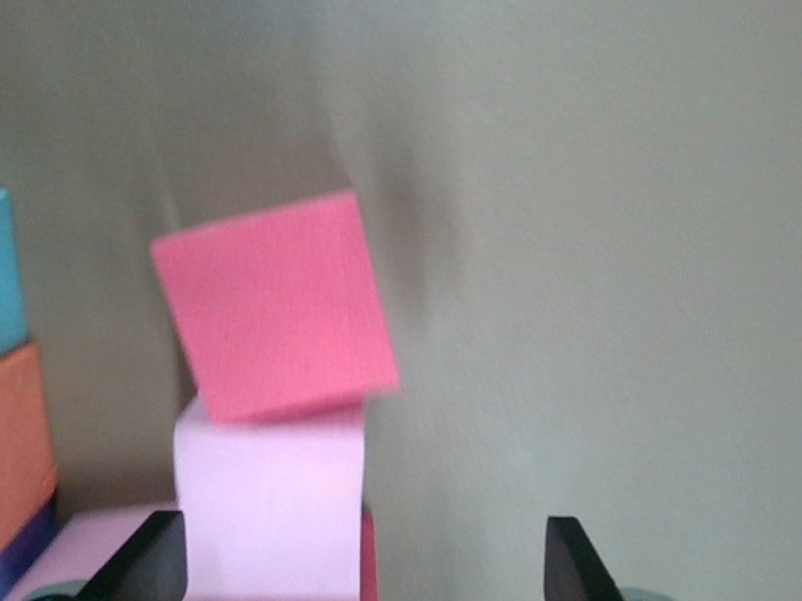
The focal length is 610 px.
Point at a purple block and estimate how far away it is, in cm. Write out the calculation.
Pixel: (269, 494)
Endpoints: (180, 502), (360, 508)
Size in pixels = √((360 − 180)² + (508 − 502)²) = 180 px
True size ≈ 5.4 cm
Depth = focal length × true size / size in pixels = 610 × 5.4 / 180 = 18.3 cm
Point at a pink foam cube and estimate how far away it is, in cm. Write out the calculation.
Pixel: (272, 297)
Endpoints: (251, 215), (300, 413)
Size in pixels = √((300 − 251)² + (413 − 215)²) = 204 px
True size ≈ 5.9 cm
Depth = focal length × true size / size in pixels = 610 × 5.9 / 204 = 17.6 cm
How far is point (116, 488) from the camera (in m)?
0.253
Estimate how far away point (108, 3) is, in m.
0.210
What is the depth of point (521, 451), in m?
0.261
